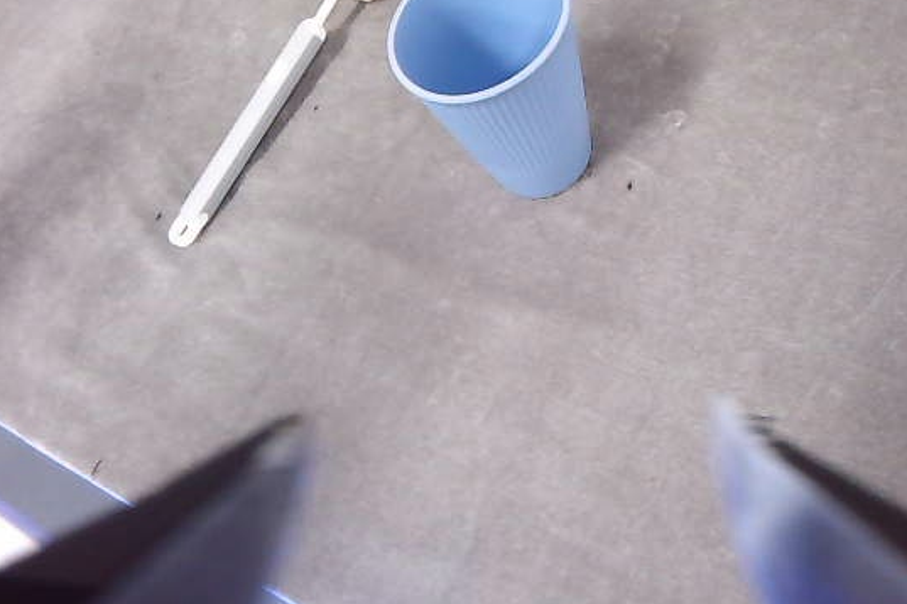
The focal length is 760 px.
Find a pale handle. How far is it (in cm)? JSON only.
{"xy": [308, 36], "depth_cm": 49.6}
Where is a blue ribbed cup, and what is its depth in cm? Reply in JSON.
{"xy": [483, 49], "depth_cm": 38.6}
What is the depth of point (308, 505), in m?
0.378
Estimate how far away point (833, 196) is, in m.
0.362
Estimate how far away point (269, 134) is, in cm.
48.8
